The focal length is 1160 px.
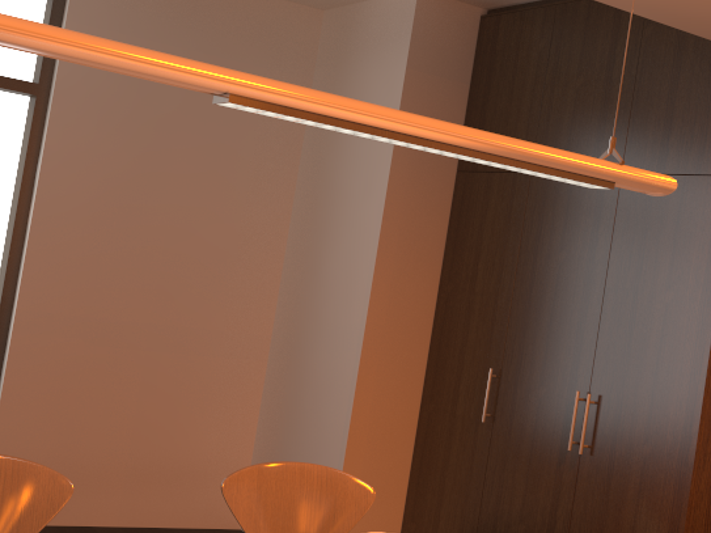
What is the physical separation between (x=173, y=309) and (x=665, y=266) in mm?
2938

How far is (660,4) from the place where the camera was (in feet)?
12.3

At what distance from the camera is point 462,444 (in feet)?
18.4

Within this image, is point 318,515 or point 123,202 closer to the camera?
point 318,515

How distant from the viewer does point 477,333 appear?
563 centimetres

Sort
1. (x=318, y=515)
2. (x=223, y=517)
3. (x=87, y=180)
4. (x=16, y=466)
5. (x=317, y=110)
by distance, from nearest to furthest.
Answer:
(x=317, y=110) < (x=16, y=466) < (x=318, y=515) < (x=87, y=180) < (x=223, y=517)

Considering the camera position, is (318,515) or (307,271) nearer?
(318,515)

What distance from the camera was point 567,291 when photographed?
507 cm

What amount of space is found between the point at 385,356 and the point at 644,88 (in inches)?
76.1

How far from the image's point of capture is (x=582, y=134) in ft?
16.8

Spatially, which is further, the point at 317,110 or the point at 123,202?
the point at 123,202

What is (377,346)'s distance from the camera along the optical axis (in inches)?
230

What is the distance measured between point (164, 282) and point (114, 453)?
944 millimetres

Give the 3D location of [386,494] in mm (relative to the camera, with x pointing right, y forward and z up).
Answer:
(163, 5934, -1150)

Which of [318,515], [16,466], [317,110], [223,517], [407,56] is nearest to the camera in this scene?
[317,110]

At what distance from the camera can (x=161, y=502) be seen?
21.4ft

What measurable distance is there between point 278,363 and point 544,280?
6.35 feet

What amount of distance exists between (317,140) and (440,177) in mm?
924

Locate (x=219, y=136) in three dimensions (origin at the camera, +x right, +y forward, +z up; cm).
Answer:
(-75, 650, 72)

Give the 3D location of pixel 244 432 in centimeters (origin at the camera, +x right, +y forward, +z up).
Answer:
(-62, 669, -94)

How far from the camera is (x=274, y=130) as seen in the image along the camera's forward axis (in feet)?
21.8

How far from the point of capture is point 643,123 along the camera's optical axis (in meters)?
4.77

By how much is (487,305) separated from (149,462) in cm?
214
